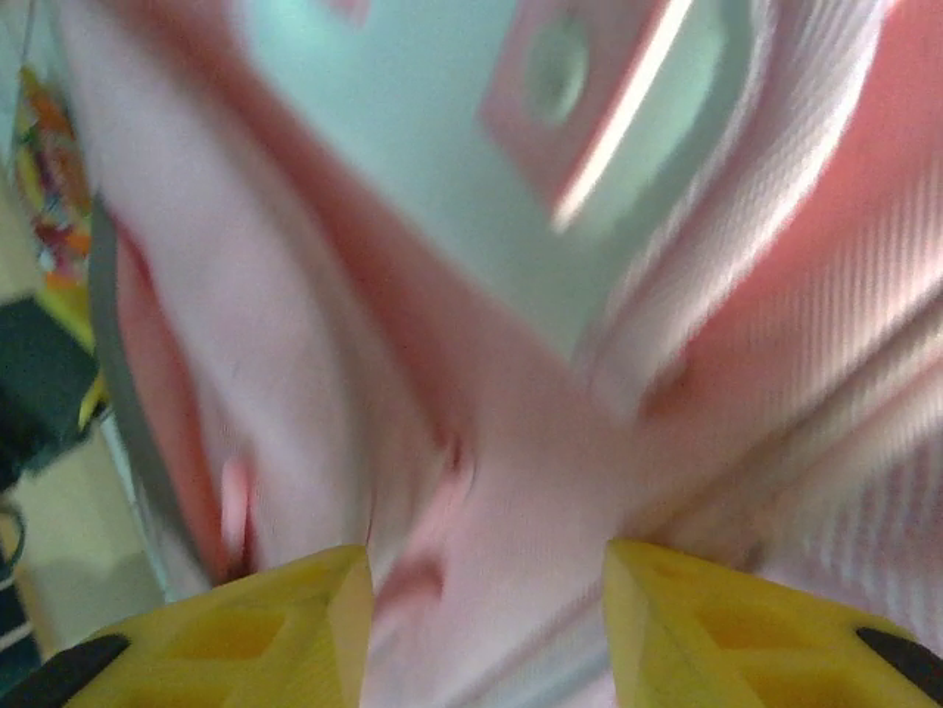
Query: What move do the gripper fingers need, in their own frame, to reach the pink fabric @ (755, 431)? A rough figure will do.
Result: right by 4 cm, up by 3 cm, back by 0 cm
